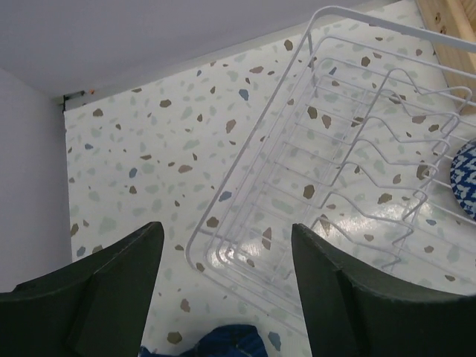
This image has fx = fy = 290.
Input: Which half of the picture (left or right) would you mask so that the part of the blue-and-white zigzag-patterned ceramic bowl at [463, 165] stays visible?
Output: left
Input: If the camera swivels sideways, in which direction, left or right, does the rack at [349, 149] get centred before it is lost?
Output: right
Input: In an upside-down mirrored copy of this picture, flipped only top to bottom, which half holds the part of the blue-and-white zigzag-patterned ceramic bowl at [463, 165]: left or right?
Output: right
